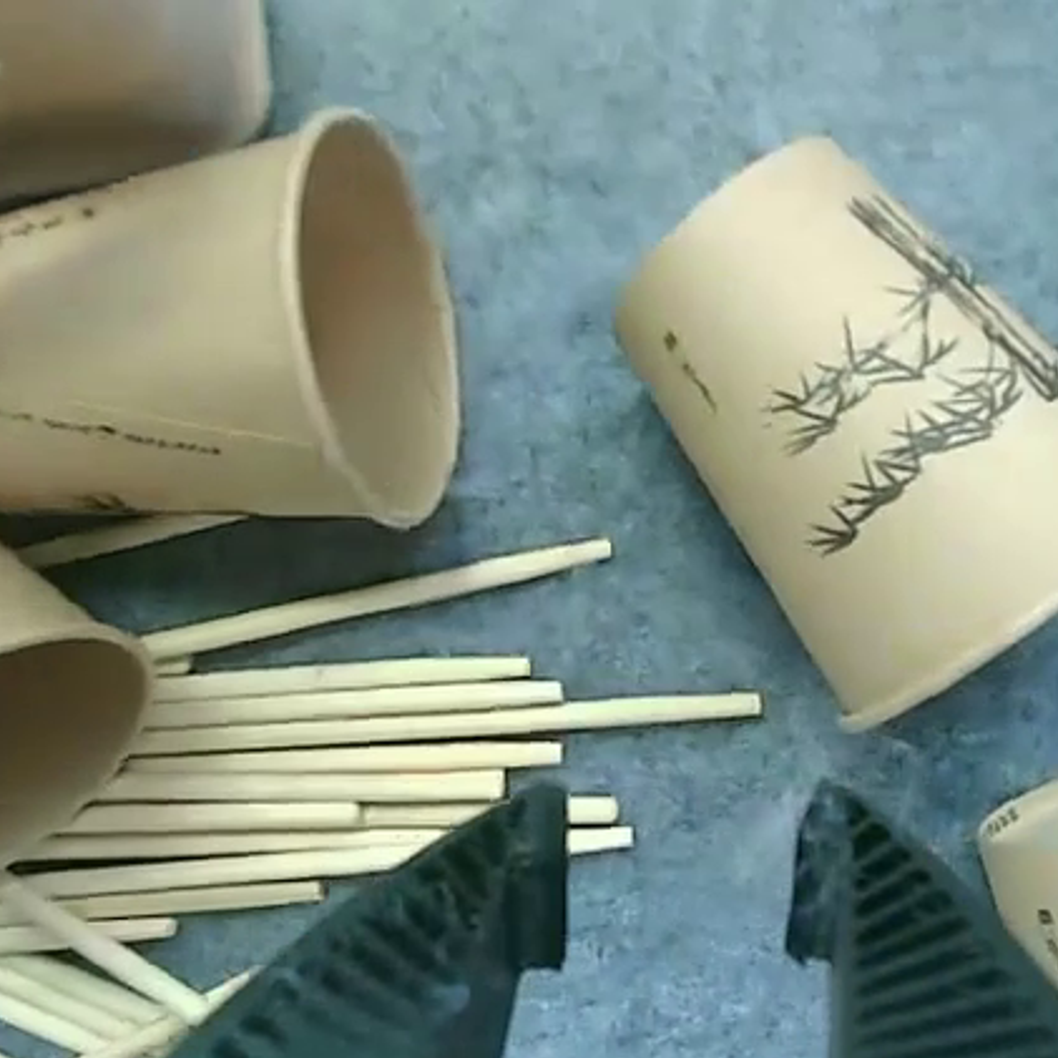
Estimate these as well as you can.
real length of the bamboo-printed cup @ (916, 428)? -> 8.7 cm
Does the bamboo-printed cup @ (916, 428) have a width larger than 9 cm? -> no
